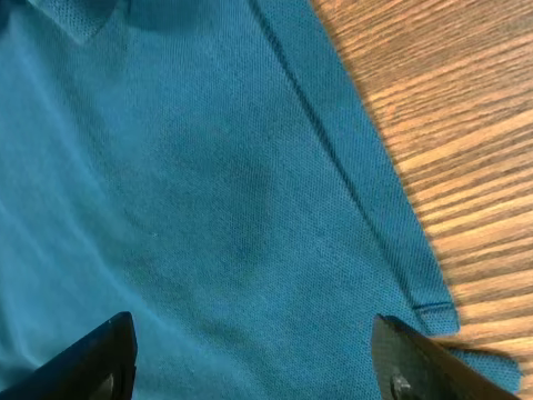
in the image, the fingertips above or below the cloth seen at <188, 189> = below
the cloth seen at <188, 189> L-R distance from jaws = left: 3.4 cm
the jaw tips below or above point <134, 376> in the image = above
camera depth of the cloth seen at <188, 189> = 16.2 cm
